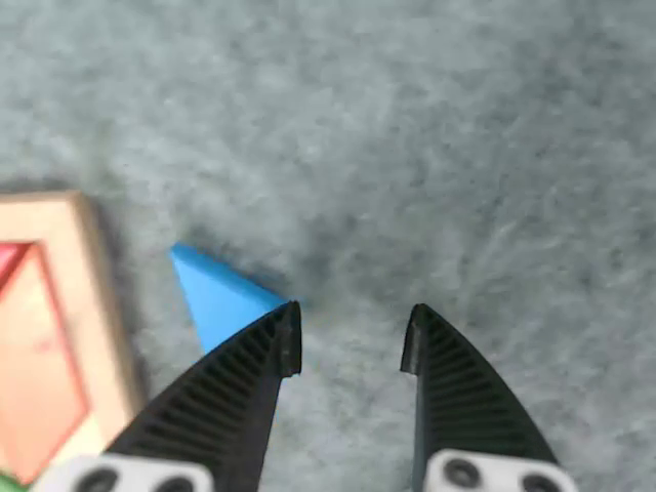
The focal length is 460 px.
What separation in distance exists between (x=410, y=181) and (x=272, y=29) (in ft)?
0.158

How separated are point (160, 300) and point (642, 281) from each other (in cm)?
12.8

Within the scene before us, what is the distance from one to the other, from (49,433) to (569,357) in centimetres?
14.5

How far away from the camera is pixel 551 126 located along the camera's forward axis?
0.365ft

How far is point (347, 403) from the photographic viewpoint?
0.448 ft

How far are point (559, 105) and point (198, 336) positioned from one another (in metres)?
0.110

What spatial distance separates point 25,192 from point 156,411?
0.070 metres

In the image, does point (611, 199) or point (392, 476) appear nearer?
point (611, 199)

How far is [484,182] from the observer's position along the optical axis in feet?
0.380

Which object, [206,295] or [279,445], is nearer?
[206,295]

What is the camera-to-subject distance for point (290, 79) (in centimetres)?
10.9

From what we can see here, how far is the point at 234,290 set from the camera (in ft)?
0.387

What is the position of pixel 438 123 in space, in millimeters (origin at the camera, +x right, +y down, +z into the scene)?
(28, -28, 112)

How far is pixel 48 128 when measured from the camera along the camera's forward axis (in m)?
0.113

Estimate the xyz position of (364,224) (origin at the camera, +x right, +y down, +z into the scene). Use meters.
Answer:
(0.011, -0.004, 0.120)

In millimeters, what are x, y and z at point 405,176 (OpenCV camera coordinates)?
(21, -16, 116)

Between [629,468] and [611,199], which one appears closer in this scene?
[611,199]

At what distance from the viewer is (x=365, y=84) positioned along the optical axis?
0.359ft

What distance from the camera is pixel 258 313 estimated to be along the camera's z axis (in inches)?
4.69

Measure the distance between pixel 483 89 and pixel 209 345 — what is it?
0.307 feet

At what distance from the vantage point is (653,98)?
0.109 metres
